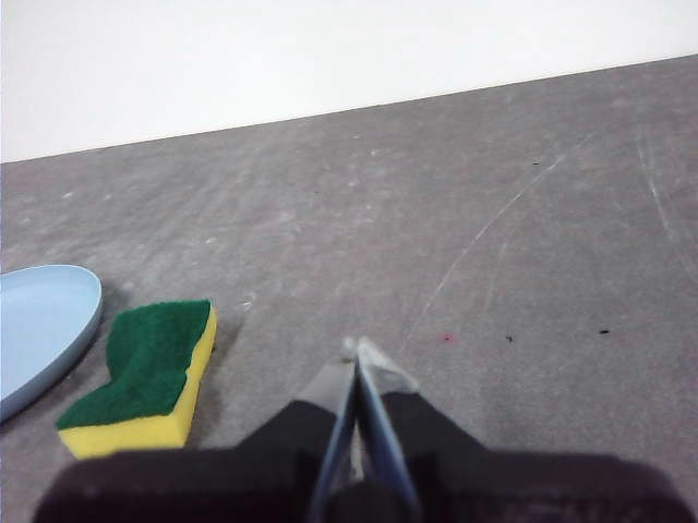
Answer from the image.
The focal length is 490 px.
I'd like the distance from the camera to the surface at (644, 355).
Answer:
It's roughly 267 mm from the lens.
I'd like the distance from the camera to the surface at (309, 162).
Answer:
It's roughly 604 mm from the lens.
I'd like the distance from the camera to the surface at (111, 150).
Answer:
It's roughly 821 mm from the lens.
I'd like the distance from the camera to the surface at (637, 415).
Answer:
It's roughly 239 mm from the lens.
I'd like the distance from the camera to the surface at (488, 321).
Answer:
It's roughly 311 mm from the lens.
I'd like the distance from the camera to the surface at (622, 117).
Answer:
It's roughly 537 mm from the lens.
